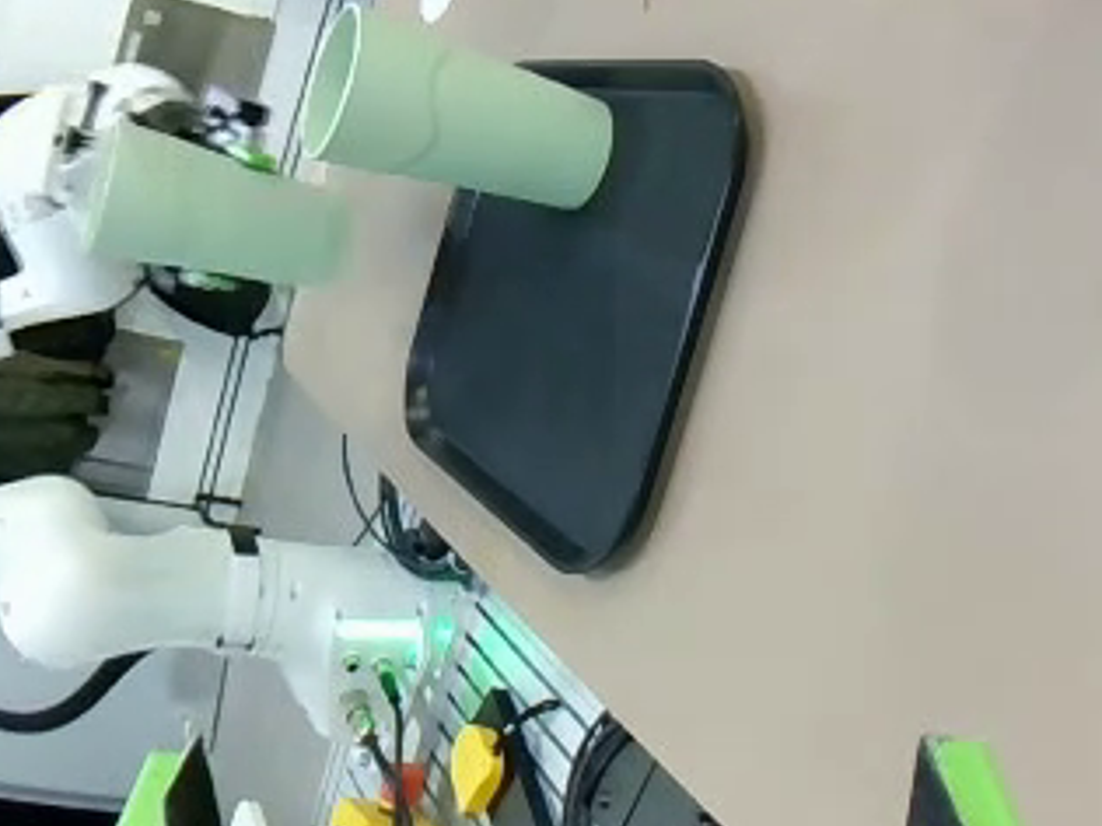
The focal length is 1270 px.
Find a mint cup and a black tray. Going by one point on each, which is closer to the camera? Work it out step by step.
Mint cup: at (414, 106), depth: about 63.4 cm
Black tray: at (564, 316), depth: about 71.4 cm
Comparison: 63.4 < 71.4
Closer to the camera: mint cup
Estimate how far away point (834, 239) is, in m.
0.51
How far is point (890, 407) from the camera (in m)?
0.47
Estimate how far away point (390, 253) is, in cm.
101.3
